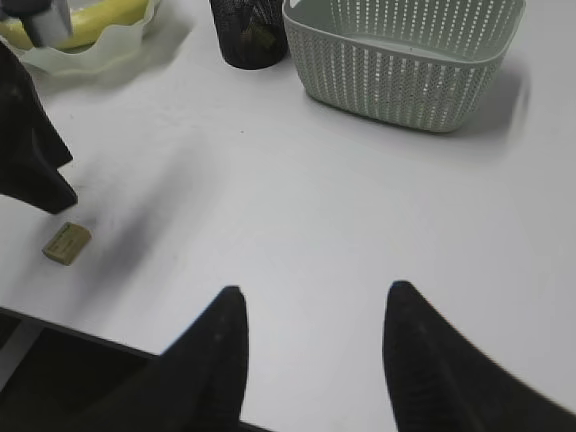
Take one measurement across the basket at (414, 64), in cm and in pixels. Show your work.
Physical span ≈ 17.9 cm
Edges: (296, 66), (499, 66)
Apparent span = 499 − 296 = 203 px
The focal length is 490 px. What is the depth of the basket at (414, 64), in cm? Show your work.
Distance from the camera = focal length × physical span ÷ apparent span = 490 × 17.9 ÷ 203 = 43.2 cm
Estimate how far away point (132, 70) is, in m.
0.531
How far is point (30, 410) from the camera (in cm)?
94.6
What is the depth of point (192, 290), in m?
0.371
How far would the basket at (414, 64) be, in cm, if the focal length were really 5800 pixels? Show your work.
Distance from the camera = focal length × physical span ÷ apparent span = 5800 × 17.9 ÷ 203 = 511.4 cm
